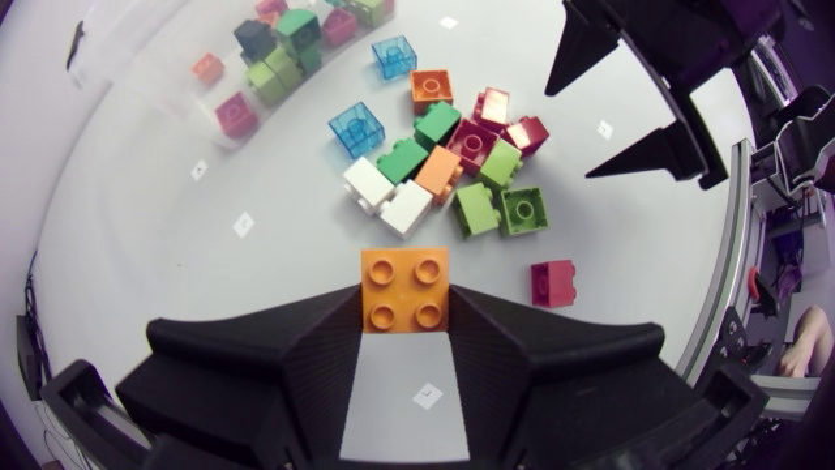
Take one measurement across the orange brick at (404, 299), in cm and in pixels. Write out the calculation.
Actual span ~ 3.1 cm
Opposite edges: (404, 248), (404, 332)
Span in pixels = 332 - 248 = 84 px
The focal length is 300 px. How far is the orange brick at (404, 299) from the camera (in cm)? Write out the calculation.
Distance from the camera = focal length * actual span / span in pixels = 300 * 3.1 / 84 = 11.1 cm
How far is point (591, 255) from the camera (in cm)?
20.7
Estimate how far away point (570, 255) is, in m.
0.21
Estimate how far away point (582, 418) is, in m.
0.03
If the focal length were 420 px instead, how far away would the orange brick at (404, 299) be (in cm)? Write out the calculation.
Distance from the camera = focal length * actual span / span in pixels = 420 * 3.1 / 84 = 15.5 cm
